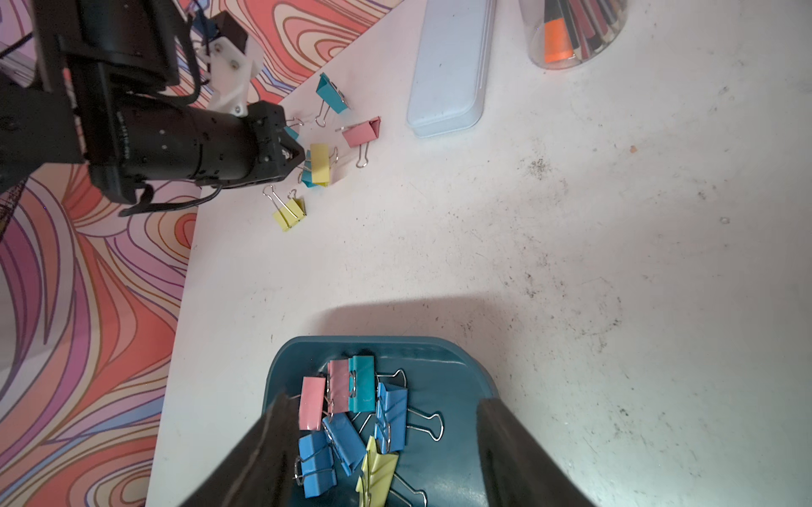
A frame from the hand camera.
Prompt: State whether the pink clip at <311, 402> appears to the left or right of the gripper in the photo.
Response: Left

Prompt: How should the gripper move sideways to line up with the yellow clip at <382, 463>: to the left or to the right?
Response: Left

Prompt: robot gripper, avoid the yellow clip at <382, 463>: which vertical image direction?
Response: Up

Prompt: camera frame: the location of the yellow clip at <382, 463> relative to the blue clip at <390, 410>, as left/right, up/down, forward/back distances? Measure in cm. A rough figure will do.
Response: Left by 1 cm, down by 5 cm, back by 0 cm

